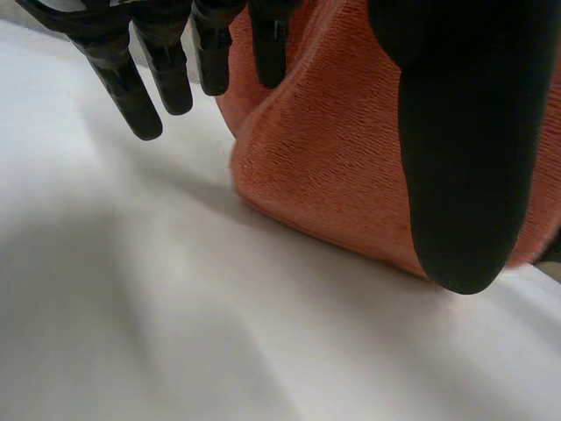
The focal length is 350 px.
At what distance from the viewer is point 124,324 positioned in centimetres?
14.3

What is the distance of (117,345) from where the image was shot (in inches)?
5.31

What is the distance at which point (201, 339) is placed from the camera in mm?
153

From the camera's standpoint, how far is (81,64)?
47.8 centimetres

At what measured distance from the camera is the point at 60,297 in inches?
5.52

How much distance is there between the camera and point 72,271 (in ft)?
0.504

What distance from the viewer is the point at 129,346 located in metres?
0.137

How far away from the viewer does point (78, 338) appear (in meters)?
0.130

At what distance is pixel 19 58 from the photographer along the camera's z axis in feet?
1.321

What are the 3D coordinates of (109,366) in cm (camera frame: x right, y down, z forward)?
(-6.4, 5.7, 12.7)
